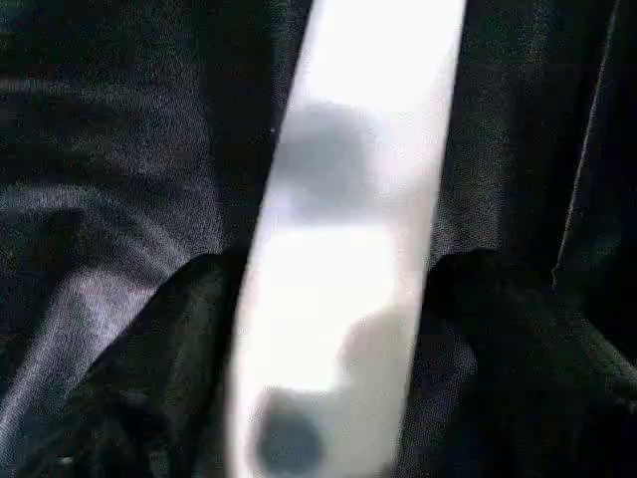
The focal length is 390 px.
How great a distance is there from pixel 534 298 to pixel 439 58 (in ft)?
0.183

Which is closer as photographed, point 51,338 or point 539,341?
point 539,341

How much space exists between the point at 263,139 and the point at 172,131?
0.026 metres

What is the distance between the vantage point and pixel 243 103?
0.115 m

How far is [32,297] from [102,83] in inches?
2.53

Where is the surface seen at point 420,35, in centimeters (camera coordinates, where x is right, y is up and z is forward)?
(2.4, 4.7, 8.9)

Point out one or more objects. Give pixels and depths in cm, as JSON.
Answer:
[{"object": "white leg", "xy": [349, 248], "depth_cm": 8.2}]

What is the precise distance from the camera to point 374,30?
0.088 meters

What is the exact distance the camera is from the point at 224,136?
115 millimetres

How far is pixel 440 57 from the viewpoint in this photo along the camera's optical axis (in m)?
0.089

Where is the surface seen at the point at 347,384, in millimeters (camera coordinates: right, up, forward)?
(7, -28, 80)

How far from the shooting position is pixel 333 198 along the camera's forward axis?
84 millimetres

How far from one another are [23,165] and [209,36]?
65 millimetres

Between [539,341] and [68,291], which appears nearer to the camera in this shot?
[539,341]

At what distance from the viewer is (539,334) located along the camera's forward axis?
7.0 centimetres

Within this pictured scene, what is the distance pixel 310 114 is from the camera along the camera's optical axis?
0.087 m

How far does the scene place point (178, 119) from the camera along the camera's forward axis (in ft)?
0.378
